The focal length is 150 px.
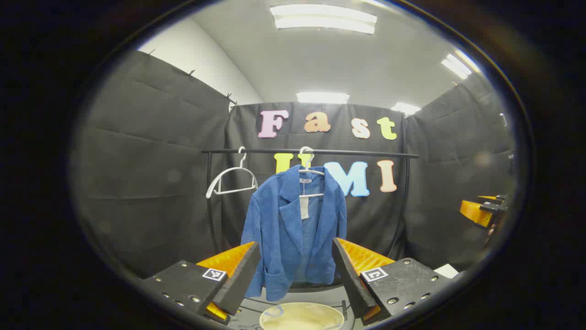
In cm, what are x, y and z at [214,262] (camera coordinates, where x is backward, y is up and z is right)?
(-8.2, -8.8, -6.4)

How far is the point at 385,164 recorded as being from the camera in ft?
3.572

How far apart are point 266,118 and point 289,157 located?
1.655ft

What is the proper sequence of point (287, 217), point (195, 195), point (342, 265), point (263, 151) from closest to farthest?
point (342, 265), point (287, 217), point (263, 151), point (195, 195)

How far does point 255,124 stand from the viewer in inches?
52.81

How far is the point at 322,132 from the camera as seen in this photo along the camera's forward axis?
128.4 centimetres

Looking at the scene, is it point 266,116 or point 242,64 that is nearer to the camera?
point 266,116

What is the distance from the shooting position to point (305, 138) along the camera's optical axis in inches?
50.81

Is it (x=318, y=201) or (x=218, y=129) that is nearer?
(x=318, y=201)

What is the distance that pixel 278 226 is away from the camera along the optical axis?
44.0cm

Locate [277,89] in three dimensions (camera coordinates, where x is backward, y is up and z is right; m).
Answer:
(-2.738, 1.921, -0.342)

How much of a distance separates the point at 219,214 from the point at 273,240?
945 millimetres

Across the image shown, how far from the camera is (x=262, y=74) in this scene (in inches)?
86.71

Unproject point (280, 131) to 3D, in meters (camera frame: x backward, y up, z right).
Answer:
(-1.315, 0.374, -0.117)

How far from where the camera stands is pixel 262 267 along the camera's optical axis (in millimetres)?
418

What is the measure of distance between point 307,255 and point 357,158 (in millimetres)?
933

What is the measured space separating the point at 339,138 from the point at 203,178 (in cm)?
124.2

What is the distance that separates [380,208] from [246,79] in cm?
312.1

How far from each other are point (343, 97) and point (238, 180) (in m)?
2.962

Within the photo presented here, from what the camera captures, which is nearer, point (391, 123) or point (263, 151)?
point (263, 151)

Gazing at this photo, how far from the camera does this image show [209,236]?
97.7 centimetres

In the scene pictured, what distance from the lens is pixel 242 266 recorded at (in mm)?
86

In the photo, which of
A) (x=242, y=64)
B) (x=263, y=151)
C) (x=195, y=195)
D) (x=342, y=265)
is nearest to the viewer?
(x=342, y=265)
